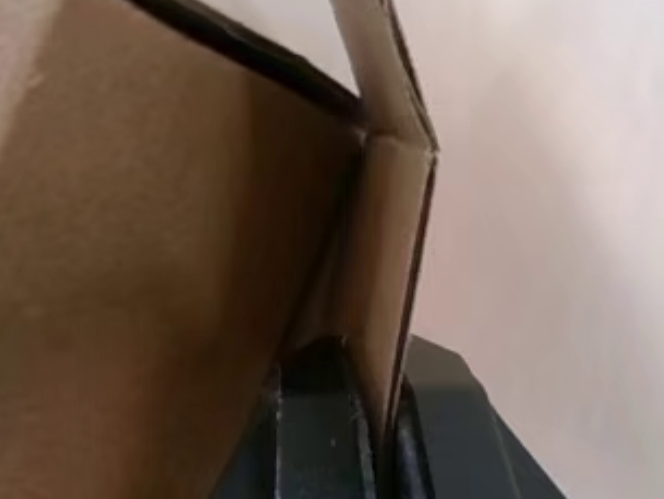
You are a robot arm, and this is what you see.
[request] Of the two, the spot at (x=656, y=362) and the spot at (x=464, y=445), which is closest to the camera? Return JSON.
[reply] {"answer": "spot at (x=464, y=445)"}
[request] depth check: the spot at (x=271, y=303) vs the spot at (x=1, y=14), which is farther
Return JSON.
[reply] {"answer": "spot at (x=271, y=303)"}
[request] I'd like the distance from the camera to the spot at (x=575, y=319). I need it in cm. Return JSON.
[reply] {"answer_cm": 11.4}
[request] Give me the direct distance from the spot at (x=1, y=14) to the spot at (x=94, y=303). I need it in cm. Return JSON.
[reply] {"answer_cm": 2.8}
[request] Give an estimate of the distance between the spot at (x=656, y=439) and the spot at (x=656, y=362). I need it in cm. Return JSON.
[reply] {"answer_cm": 1.0}
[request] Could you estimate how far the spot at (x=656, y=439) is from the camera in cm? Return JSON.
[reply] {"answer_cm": 10.8}
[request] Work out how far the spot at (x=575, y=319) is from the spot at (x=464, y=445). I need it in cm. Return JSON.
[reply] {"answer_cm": 5.1}
